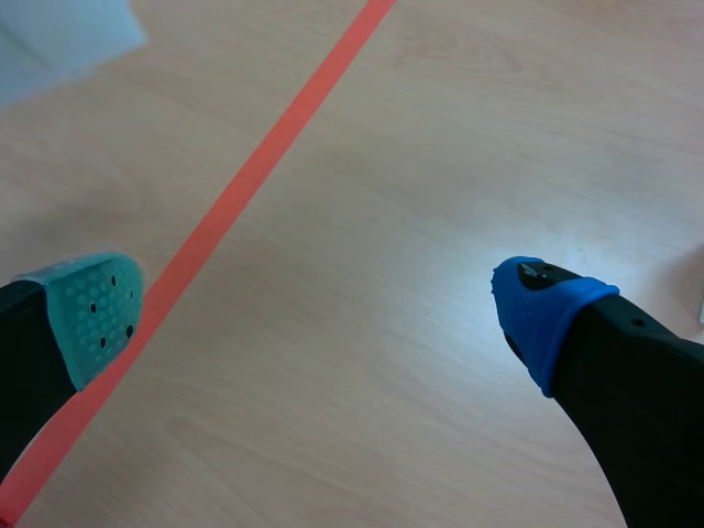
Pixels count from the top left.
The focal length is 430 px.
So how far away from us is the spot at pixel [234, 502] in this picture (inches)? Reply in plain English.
The camera sees the spot at pixel [234, 502] at a depth of 8.9 inches.
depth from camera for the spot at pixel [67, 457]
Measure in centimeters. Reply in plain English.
The spot at pixel [67, 457] has a depth from the camera of 23.5 centimeters.
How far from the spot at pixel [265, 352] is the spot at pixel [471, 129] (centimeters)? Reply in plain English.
From the spot at pixel [471, 129] to the spot at pixel [265, 352] it is 21.1 centimeters.
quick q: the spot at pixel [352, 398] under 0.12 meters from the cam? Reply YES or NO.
NO
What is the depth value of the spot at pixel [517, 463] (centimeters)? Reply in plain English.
Seen from the camera, the spot at pixel [517, 463] lies at a depth of 22.8 centimeters.
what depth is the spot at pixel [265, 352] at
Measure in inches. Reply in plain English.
The distance from the camera to the spot at pixel [265, 352] is 10.0 inches.
